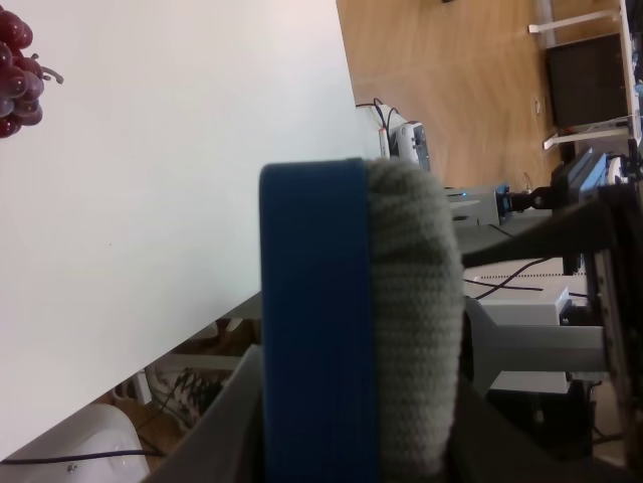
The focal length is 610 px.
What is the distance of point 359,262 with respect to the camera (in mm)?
80

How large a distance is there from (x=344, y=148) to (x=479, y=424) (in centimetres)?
81.2

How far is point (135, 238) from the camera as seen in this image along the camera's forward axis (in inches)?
20.73

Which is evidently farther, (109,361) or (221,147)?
(221,147)

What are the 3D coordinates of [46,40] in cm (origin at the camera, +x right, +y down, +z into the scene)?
(-20.8, -15.2, 46.4)

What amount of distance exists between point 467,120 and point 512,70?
1.307 metres

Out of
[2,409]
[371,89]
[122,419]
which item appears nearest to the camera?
[2,409]

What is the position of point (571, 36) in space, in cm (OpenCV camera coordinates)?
(195.3, -163.3, 490.3)

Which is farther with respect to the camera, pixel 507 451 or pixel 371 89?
pixel 371 89

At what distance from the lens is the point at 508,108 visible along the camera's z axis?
4.607 meters

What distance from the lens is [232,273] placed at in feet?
2.092

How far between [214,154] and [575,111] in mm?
4977

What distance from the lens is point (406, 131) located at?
117.2cm

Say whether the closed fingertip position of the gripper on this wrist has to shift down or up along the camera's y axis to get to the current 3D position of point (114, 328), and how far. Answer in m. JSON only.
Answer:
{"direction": "down", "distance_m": 0.042}

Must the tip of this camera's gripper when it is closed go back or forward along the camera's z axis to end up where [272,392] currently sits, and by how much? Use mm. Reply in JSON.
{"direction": "back", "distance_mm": 39}

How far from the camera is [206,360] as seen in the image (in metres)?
1.748

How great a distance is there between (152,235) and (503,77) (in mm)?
4441

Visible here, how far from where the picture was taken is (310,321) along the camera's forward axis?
81 millimetres

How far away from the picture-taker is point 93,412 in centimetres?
75.6

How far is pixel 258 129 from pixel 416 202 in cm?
63.7

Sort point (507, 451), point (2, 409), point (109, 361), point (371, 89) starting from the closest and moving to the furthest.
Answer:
point (507, 451) → point (2, 409) → point (109, 361) → point (371, 89)

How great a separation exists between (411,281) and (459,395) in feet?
0.079

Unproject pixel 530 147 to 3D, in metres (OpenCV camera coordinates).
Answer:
(1.692, -0.783, 5.058)

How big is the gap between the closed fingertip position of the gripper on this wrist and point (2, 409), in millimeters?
377

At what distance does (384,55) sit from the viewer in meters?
2.747

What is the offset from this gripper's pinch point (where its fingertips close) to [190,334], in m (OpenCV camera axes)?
(-0.130, 0.058, 0.458)
